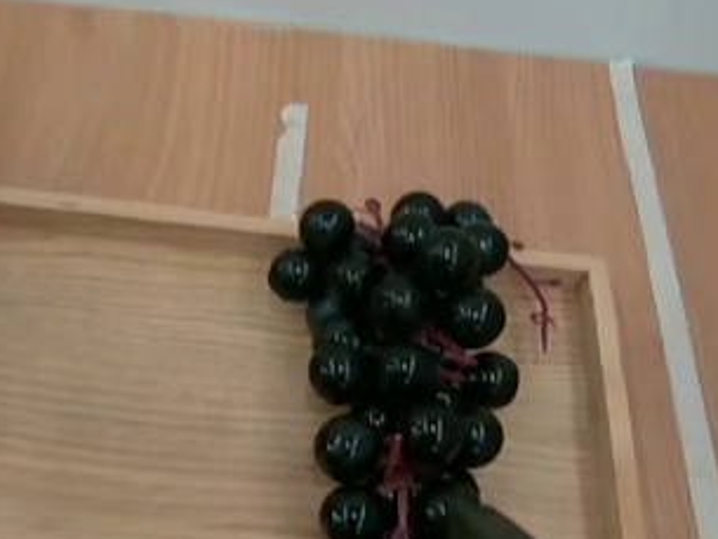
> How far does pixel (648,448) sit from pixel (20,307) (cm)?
24.2 cm
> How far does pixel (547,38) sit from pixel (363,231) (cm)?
18.5 cm
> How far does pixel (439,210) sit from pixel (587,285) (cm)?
7.0 cm
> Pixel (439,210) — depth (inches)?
13.3 in
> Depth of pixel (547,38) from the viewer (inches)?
18.5 in
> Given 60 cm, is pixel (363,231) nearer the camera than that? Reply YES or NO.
YES
